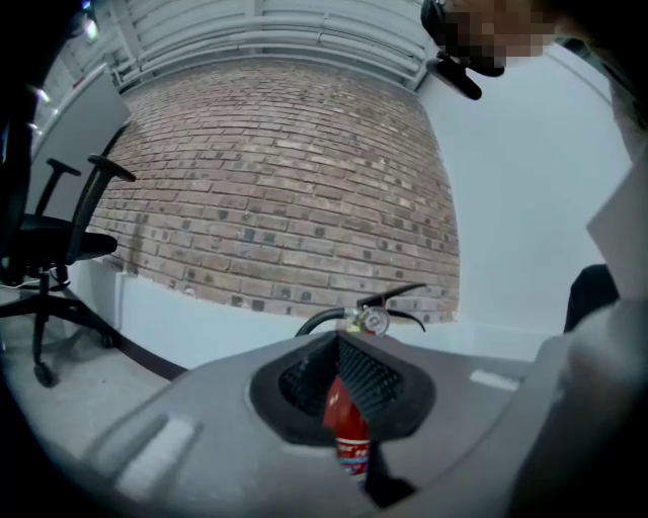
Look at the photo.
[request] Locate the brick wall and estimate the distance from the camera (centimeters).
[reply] (272, 192), 53 cm
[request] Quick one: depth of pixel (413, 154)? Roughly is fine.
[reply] 74 cm
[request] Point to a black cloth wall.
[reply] I don't see the black cloth wall anywhere in the frame.
